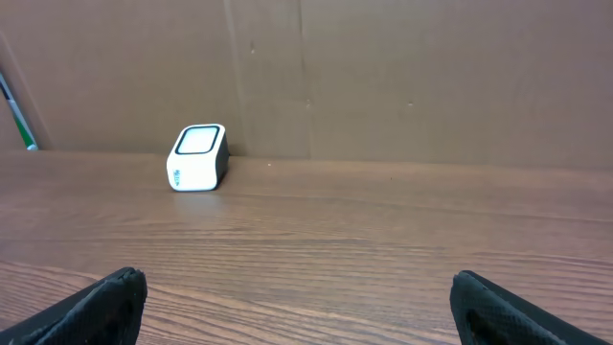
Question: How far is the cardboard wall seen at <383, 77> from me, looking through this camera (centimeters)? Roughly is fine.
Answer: That's 55 centimeters.

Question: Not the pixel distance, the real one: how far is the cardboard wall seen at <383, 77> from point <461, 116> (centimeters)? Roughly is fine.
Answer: Straight line: 15 centimeters.

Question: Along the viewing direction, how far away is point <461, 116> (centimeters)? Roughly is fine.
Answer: I'd say 55 centimeters.

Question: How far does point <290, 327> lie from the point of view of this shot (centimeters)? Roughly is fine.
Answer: 29 centimeters or so.

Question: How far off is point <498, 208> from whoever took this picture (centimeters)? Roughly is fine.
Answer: That's 44 centimeters.

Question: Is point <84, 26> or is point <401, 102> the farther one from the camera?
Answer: Point <84, 26> is further away.

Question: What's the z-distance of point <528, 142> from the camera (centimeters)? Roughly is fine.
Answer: 54 centimeters, roughly.

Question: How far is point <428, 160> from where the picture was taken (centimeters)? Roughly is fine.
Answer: Roughly 60 centimeters from the viewpoint.

